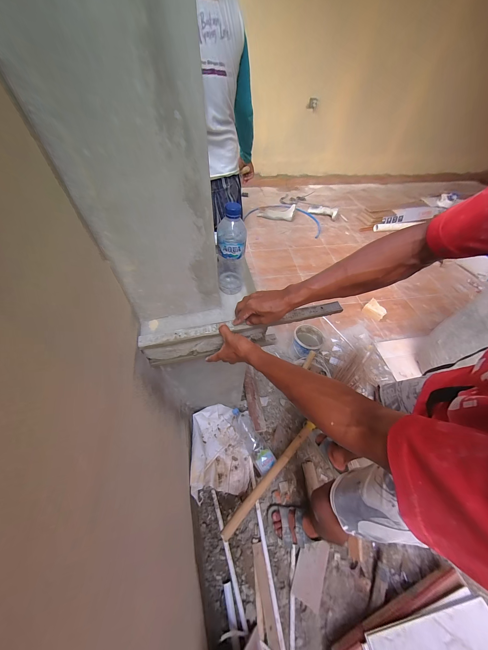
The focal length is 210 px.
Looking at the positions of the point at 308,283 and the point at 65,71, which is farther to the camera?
the point at 308,283

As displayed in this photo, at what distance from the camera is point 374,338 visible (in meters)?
1.45

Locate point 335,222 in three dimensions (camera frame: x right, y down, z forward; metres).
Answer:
(0.972, -1.090, 2.259)

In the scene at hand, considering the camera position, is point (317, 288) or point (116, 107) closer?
point (116, 107)

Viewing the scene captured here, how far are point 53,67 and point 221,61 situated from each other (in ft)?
2.88

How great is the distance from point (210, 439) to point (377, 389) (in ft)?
3.08

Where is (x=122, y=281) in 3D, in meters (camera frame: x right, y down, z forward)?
(-0.244, -0.088, 0.425)

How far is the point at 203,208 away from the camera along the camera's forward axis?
35.0cm

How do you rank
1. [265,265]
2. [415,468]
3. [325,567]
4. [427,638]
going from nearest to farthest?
[415,468] → [427,638] → [325,567] → [265,265]

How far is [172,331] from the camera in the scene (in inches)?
19.42

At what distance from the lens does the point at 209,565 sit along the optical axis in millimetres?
754

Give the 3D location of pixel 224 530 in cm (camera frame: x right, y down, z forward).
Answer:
(-6.4, 67.9, 69.7)

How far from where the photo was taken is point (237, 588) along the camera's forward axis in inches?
28.06

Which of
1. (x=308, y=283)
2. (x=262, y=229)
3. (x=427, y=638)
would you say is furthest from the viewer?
(x=262, y=229)

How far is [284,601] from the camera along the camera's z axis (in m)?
0.71

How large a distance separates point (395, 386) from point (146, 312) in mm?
709

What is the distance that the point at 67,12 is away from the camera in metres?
0.20

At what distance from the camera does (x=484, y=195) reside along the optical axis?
10.17 inches

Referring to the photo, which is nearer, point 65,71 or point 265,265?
point 65,71

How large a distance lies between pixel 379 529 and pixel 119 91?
0.79m

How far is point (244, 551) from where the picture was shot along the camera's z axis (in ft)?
2.54

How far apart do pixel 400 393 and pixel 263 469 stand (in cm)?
59.5

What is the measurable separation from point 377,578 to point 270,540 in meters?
0.38
